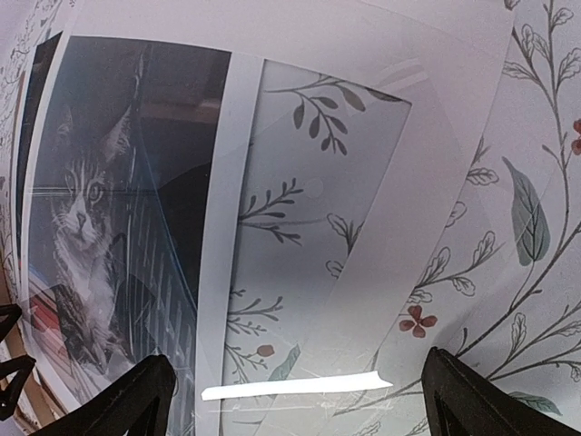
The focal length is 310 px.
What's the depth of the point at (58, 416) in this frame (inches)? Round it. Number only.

10

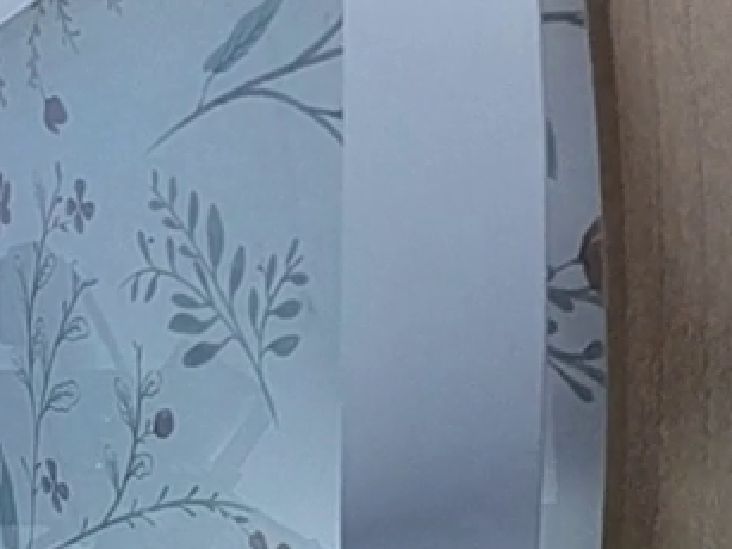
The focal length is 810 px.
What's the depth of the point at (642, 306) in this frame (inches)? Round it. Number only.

3

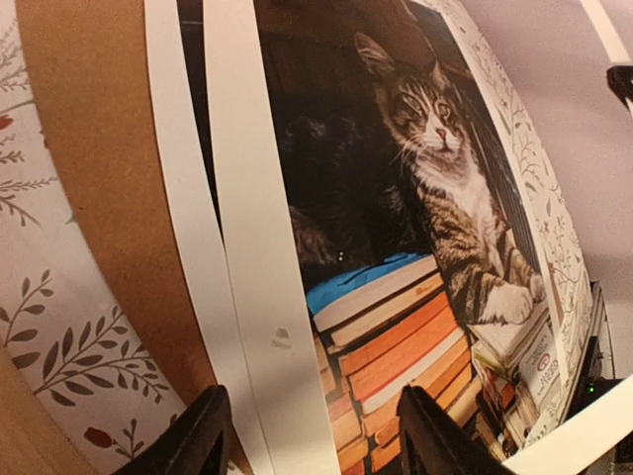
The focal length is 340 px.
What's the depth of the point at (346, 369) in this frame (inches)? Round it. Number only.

5

